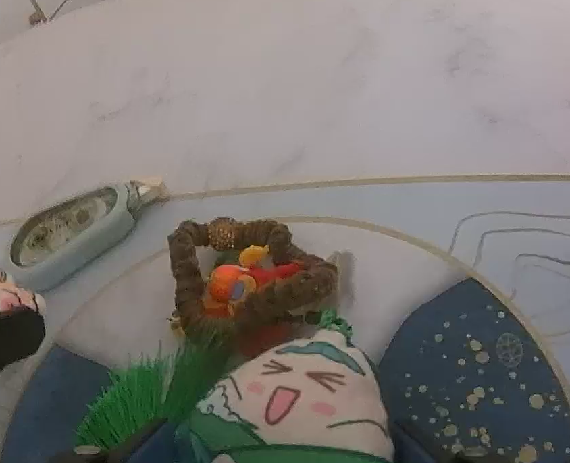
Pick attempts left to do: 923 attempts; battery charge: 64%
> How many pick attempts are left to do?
923 attempts
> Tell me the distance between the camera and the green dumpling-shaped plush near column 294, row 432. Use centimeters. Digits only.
11.8
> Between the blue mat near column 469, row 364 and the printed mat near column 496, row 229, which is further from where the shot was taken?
printed mat
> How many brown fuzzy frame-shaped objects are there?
Just one
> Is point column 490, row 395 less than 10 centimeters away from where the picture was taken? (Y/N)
N
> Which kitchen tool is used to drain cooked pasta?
A colander
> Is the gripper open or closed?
The gripper is open, with its fingers spread apart.
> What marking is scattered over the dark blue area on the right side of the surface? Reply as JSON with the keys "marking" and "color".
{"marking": "speckles", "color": "gold"}
